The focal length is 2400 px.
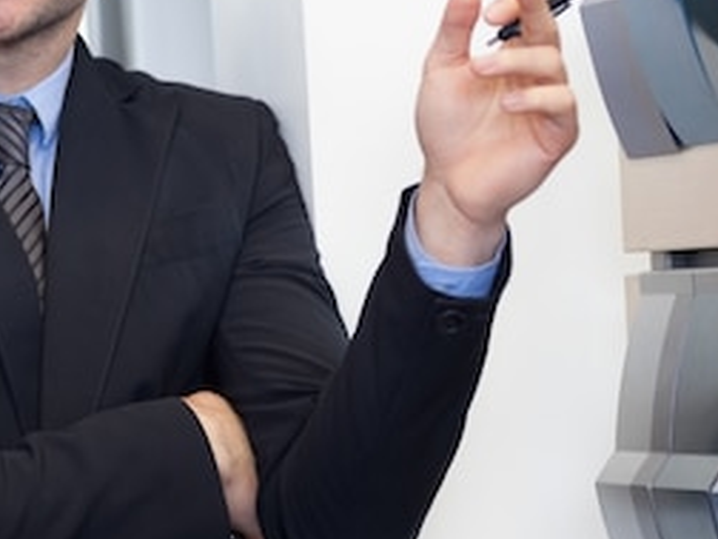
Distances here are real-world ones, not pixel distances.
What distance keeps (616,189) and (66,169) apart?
0.50m

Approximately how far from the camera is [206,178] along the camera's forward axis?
2016 mm

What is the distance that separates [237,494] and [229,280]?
20 centimetres

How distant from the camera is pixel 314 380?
192cm

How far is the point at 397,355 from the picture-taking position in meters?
1.79

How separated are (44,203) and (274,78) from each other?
0.33 meters

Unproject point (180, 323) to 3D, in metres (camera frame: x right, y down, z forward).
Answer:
(-0.14, 0.04, 1.93)

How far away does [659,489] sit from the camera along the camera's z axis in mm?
1753

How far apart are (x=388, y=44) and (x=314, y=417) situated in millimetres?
436

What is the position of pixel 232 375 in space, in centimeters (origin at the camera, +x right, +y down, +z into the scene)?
(-10, 8, 193)

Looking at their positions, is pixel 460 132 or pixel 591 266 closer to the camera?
pixel 460 132

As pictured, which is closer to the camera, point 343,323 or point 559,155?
point 559,155

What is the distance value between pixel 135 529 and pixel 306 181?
1.65 feet

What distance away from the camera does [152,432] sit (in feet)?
5.87

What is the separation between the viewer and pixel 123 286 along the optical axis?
190cm

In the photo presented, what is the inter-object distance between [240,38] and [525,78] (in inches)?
24.7

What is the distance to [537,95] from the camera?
167 centimetres

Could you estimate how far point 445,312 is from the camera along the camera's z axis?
5.82 ft

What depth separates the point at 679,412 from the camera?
1753 mm

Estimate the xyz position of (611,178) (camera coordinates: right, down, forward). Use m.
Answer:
(0.22, -0.08, 2.12)
